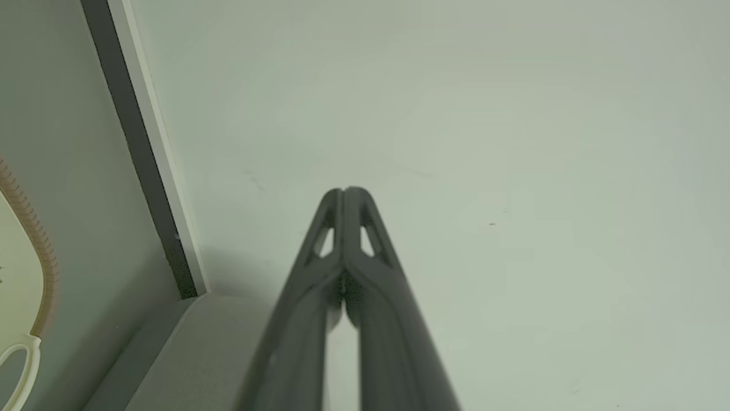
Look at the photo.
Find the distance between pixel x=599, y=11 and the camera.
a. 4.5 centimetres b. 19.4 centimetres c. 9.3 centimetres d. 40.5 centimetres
d
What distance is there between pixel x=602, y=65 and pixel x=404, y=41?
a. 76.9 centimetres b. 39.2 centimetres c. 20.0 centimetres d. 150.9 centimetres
c
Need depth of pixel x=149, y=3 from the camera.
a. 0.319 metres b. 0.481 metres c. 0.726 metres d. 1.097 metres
b
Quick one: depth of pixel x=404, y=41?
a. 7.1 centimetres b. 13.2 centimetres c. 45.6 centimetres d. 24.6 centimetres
c
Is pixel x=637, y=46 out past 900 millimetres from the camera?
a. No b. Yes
a
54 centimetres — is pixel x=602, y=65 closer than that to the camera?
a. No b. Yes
b
